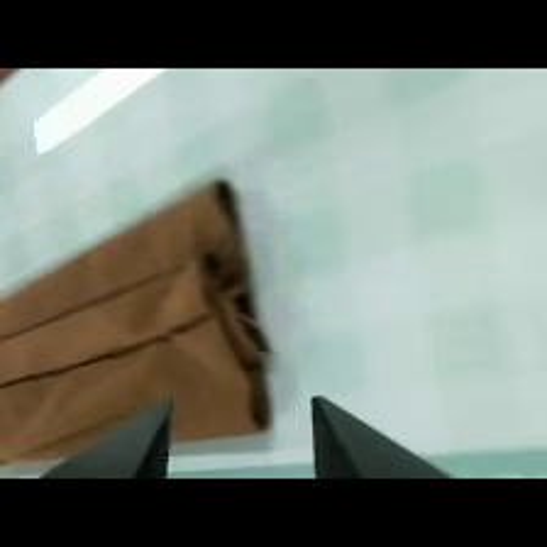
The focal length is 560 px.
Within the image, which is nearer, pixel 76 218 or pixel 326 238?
pixel 326 238

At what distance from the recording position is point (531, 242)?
0.276 meters

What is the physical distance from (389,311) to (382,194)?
0.067m

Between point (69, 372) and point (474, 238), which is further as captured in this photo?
point (69, 372)

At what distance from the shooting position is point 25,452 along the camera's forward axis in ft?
1.723

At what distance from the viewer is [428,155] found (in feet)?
0.982

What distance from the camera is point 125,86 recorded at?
42.7cm

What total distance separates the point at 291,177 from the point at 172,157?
0.338ft

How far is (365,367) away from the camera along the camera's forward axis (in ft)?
1.105

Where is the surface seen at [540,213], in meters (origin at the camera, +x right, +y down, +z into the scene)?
(0.147, -0.044, 0.272)

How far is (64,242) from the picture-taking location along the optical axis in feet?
1.607

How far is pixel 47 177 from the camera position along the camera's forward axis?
0.496m

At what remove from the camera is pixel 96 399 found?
462 mm

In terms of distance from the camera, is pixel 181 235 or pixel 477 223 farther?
pixel 181 235

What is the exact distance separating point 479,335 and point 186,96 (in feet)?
0.824

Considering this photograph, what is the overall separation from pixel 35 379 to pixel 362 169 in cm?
35.7

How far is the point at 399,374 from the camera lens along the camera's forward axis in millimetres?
325

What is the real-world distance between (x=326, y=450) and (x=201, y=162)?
10.46 inches

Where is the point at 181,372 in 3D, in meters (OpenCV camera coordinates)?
(-0.040, 0.050, 0.406)

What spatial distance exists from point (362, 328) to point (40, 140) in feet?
1.105

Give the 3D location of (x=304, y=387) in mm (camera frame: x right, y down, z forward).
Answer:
(43, 54, 363)
